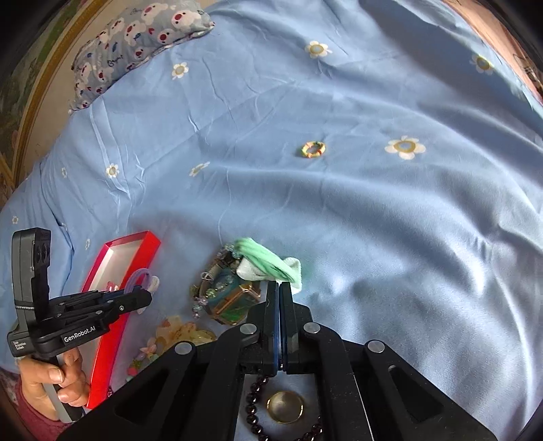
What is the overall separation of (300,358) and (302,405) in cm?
5.4

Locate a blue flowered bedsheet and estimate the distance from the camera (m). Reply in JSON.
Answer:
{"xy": [373, 210], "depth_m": 0.136}

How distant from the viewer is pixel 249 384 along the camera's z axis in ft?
0.35

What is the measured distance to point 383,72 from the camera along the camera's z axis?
247 mm

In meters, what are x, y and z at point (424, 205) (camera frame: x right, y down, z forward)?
(0.103, -0.019, 0.118)

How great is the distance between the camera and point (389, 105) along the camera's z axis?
24.7 centimetres

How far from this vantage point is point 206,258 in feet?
0.67

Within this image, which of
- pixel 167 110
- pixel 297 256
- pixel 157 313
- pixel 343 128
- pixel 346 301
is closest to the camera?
pixel 346 301

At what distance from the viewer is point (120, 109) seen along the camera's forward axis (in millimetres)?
382

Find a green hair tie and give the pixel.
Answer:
[268, 263]

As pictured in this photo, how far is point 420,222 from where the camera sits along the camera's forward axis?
0.372ft

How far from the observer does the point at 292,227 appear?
0.17 meters

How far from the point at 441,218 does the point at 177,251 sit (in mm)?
266

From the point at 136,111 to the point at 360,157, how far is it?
55.6 centimetres

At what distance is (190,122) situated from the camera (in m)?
0.40

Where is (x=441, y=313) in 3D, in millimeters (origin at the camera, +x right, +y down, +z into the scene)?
(92, 45, 82)

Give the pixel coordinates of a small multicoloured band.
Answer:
[313,149]

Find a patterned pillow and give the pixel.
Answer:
[136, 44]

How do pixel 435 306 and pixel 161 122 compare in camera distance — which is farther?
pixel 161 122

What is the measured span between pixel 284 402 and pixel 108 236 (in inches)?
24.61

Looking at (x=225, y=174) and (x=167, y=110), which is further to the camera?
(x=167, y=110)

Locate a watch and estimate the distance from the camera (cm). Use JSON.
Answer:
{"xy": [227, 299], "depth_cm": 13.9}
